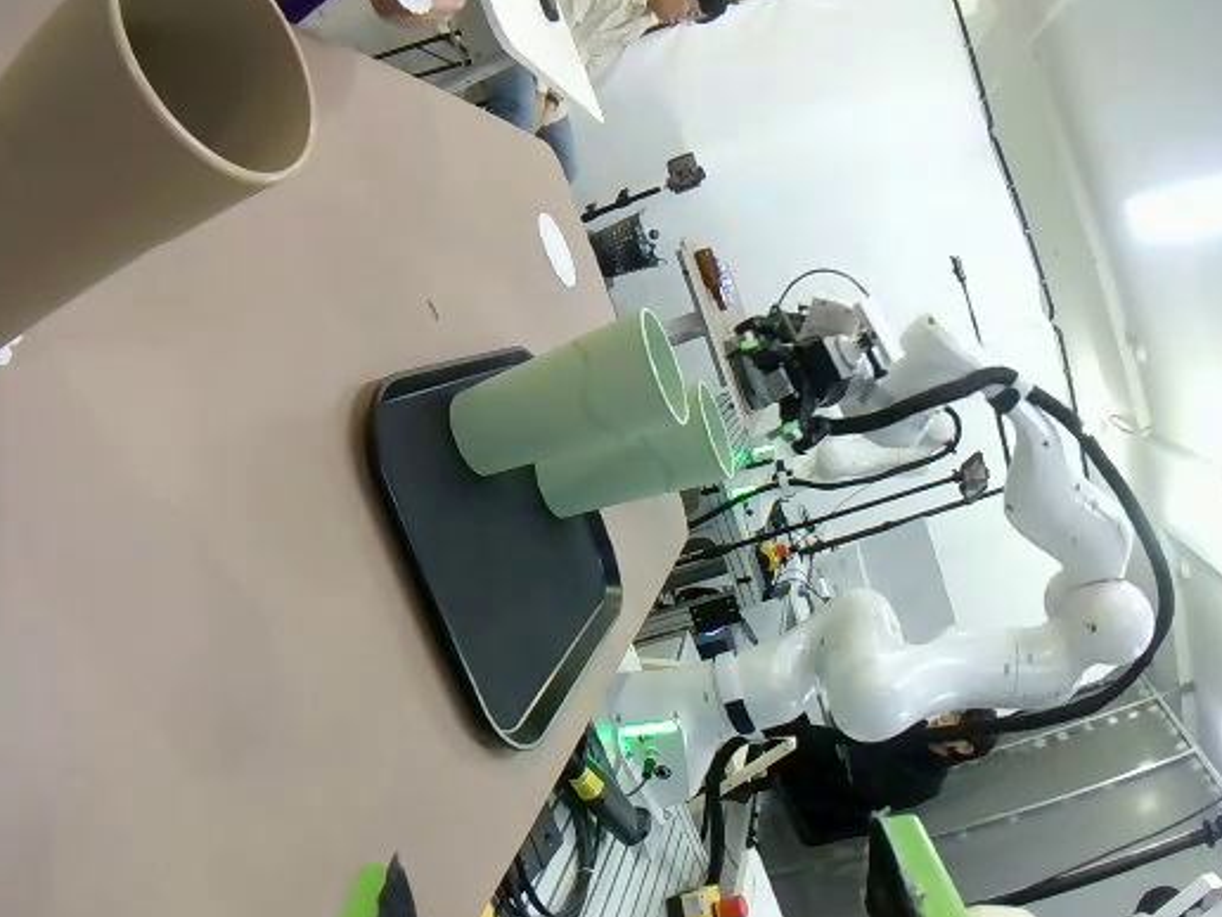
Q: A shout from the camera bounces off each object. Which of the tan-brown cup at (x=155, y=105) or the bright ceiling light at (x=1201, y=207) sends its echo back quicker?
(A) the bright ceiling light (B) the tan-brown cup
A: B
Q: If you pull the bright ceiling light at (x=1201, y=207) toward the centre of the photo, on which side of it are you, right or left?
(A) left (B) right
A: A
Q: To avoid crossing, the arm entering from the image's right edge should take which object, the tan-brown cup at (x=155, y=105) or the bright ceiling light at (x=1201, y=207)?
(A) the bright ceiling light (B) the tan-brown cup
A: A
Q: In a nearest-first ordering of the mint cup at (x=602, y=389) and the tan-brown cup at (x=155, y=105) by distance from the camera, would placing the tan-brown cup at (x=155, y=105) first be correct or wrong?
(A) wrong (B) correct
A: B
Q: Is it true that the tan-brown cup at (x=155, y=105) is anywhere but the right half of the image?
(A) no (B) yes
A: B
